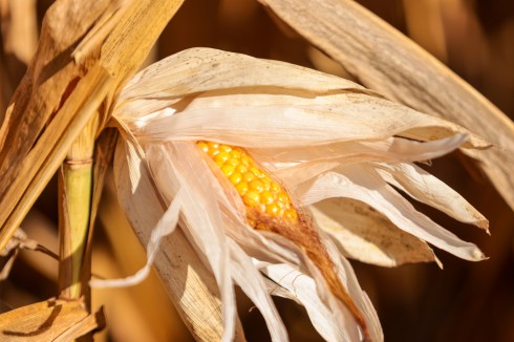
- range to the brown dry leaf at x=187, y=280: 26 inches
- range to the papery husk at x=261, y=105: 26 inches
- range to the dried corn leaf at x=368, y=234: 30 inches
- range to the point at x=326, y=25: 29 inches
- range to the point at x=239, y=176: 26 inches
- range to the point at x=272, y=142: 26 inches
